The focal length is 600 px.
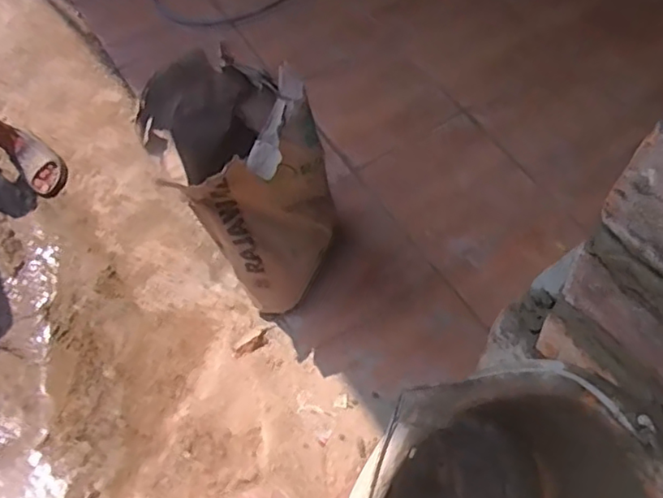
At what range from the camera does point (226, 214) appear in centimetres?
128.1

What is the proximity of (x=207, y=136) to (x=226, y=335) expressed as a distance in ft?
1.60

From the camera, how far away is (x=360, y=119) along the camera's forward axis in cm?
182.0

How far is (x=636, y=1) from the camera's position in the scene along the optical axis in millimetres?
1879

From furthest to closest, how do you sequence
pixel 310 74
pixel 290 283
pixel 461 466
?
pixel 310 74 > pixel 290 283 > pixel 461 466

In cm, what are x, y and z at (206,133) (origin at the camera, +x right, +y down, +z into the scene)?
(-24.5, -22.7, 125.0)

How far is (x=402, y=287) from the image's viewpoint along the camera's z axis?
5.288 ft

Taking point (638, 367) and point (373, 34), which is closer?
point (638, 367)

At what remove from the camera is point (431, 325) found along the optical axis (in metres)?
1.50

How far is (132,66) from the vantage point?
1.97 meters

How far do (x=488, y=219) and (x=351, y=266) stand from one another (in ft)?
1.26

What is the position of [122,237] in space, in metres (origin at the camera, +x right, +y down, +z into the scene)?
(-0.587, -0.027, 1.772)

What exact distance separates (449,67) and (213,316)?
109.1 centimetres

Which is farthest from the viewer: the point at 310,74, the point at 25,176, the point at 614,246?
the point at 310,74

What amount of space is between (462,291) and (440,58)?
2.884 ft

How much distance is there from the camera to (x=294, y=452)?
1.22 meters

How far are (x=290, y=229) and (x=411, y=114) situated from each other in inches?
25.76

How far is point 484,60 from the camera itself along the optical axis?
75.51 inches

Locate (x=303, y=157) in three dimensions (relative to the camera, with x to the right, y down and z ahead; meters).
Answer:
(-0.049, -0.173, 1.181)

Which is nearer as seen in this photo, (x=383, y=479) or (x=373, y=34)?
(x=383, y=479)

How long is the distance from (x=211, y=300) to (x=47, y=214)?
629 mm

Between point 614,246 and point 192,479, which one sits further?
point 192,479

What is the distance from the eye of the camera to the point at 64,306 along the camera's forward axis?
1707 millimetres
